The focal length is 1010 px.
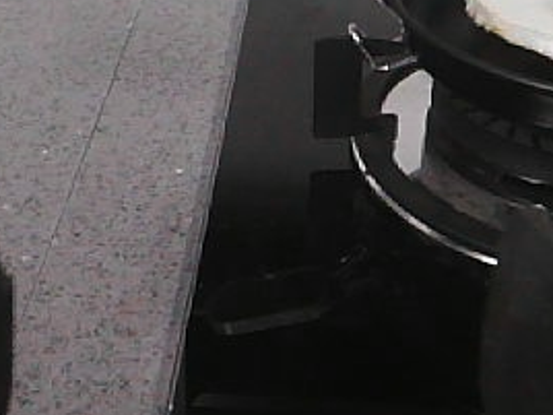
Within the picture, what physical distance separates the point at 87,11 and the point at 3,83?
0.265ft

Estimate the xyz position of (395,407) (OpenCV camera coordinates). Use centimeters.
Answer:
(3.9, 6.5, 34.3)

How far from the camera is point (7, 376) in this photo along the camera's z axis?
11.6cm

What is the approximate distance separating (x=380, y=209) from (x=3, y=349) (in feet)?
1.03

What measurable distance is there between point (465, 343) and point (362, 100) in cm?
11.3

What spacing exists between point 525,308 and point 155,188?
12.86 inches

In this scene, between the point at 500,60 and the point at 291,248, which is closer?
the point at 500,60

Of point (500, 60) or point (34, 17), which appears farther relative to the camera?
point (34, 17)

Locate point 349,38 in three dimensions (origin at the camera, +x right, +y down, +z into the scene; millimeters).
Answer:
(29, -68, 401)

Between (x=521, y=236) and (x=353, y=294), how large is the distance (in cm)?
26.2

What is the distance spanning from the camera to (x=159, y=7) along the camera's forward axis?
1.818ft

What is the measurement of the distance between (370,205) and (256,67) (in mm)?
118

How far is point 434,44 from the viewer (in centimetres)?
35.8

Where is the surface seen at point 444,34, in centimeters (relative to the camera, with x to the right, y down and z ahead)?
(7.0, -7.2, 41.5)

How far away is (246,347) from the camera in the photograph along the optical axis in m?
0.36

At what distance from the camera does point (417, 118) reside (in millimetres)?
452

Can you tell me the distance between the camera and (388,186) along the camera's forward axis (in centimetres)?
41.6

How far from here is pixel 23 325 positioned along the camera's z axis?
14.61 inches

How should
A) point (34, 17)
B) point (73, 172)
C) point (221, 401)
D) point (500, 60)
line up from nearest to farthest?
point (221, 401), point (500, 60), point (73, 172), point (34, 17)

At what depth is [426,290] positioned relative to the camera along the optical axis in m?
0.38

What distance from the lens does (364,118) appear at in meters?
0.43

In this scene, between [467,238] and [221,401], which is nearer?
[221,401]

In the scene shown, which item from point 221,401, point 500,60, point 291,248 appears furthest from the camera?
point 291,248
